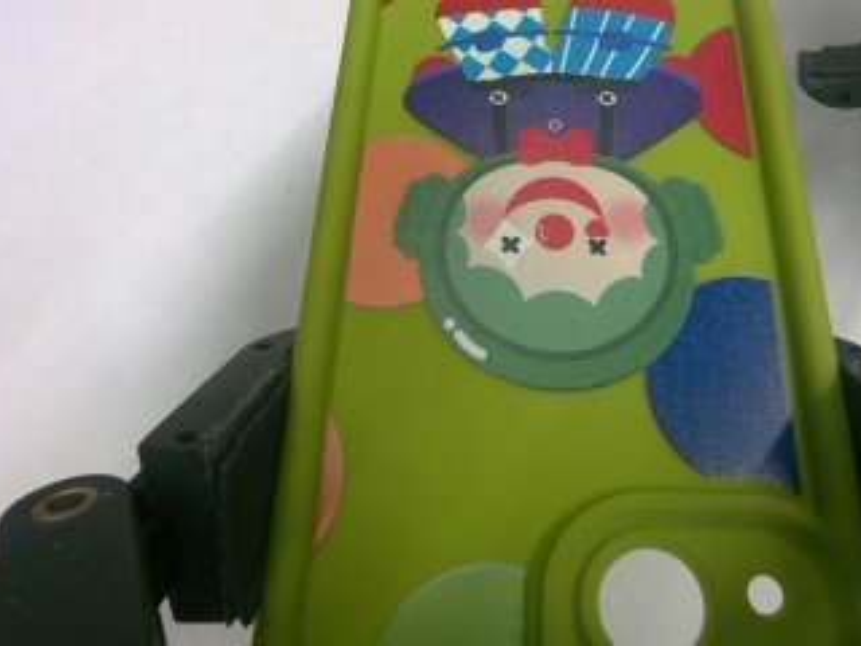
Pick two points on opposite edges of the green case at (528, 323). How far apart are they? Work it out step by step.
Physical size ≈ 6.7 cm
Edge pixels: (302, 323), (827, 323)
Size in pixels = 827 - 302 = 525 px
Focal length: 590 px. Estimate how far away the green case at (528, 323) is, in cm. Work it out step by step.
Depth = focal length · physical size / size in pixels = 590 · 6.7 / 525 = 7.5 cm
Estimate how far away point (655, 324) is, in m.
0.076
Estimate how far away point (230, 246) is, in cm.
17.0
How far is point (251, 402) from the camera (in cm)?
6.7
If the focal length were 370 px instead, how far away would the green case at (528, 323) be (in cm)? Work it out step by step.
Depth = focal length · physical size / size in pixels = 370 · 6.7 / 525 = 4.7 cm
